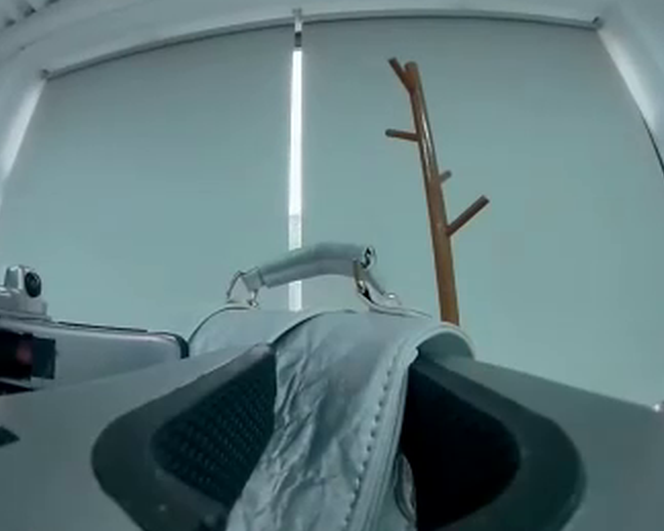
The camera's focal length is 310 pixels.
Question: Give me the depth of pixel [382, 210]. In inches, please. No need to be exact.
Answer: 41 inches

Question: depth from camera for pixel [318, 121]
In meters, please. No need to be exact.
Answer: 1.12 meters

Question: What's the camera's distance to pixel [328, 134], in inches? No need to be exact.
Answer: 44 inches

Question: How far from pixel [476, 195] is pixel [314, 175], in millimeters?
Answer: 596 millimeters

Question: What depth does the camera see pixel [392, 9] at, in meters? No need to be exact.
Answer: 1.15 meters

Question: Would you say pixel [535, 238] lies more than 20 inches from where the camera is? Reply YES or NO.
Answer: YES

